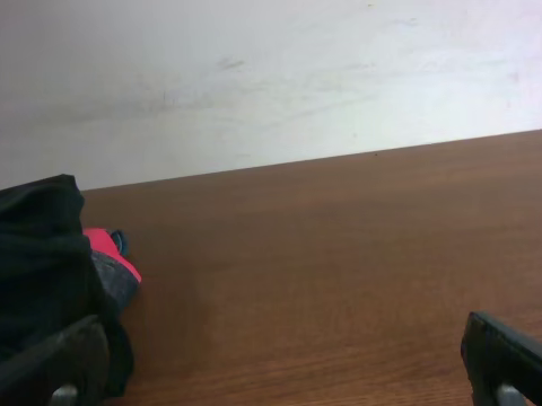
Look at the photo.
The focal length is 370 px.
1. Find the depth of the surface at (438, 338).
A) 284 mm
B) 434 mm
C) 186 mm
A) 284 mm
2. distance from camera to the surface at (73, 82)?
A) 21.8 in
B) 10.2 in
A) 21.8 in
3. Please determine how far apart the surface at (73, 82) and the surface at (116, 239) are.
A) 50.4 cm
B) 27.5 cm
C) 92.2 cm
B) 27.5 cm
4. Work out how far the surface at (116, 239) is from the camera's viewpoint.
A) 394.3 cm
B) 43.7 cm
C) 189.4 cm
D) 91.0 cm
B) 43.7 cm
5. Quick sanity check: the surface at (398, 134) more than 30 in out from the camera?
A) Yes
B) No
B) No
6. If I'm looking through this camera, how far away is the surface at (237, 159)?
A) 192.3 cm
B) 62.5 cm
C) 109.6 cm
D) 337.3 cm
B) 62.5 cm
